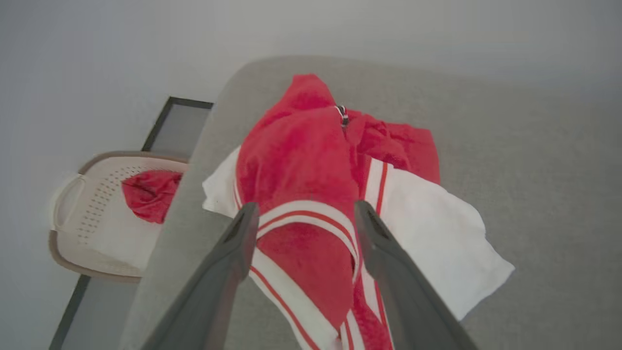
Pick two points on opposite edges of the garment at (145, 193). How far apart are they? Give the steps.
Real size ≈ 11.1 cm
Edges: (137, 216), (155, 170)
Size in pixels = √((155 − 137)² + (216 − 170)²) = 49 px
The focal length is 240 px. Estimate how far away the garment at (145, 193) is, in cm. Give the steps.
Distance = focal length × real size ÷ size in pixels = 240 × 11.1 ÷ 49 = 54.4 cm
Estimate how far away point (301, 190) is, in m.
0.182
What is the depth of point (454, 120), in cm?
30.4
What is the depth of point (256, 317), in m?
0.211
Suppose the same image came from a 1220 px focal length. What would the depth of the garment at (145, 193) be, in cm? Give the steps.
Distance = focal length × real size ÷ size in pixels = 1220 × 11.1 ÷ 49 = 276.4 cm
